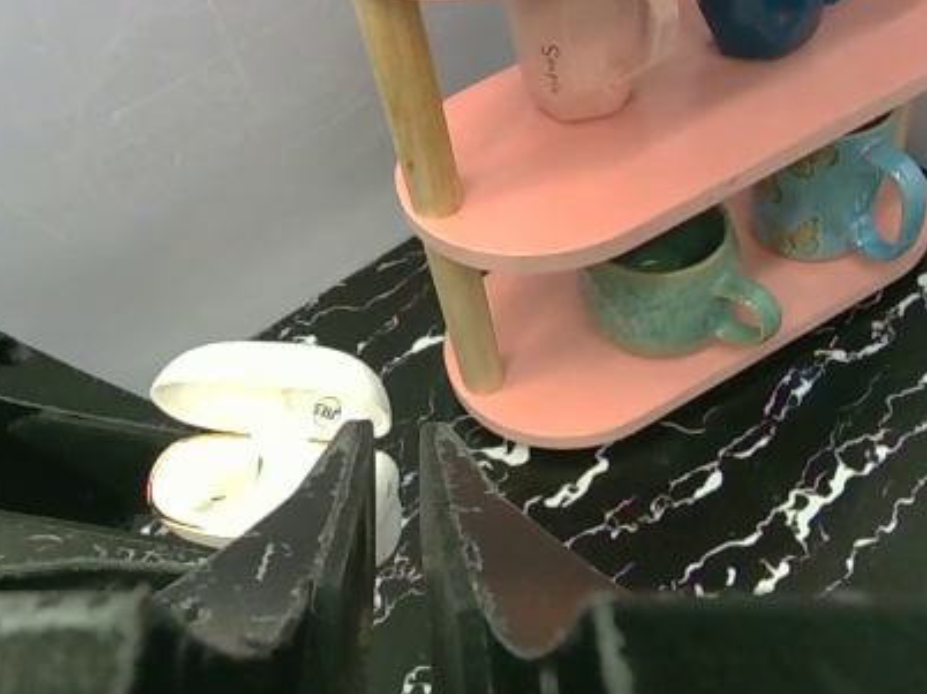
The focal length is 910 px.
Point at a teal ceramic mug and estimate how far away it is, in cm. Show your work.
Position in the image: (660, 300)
Edges: (610, 337), (742, 272)
Size in the image = √((742 - 610)² + (337 - 272)²) = 147 px
Physical size ≈ 9.5 cm
Distance = focal length · physical size / size in the image = 910 · 9.5 / 147 = 58.8 cm
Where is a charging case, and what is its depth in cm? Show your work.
Position in the image: (266, 404)
Edges: (148, 489), (343, 353)
Size in the image = √((343 - 148)² + (489 - 353)²) = 238 px
Physical size ≈ 5.1 cm
Distance = focal length · physical size / size in the image = 910 · 5.1 / 238 = 19.5 cm
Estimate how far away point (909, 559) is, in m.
0.52
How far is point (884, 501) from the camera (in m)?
0.55
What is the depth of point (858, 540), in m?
0.54
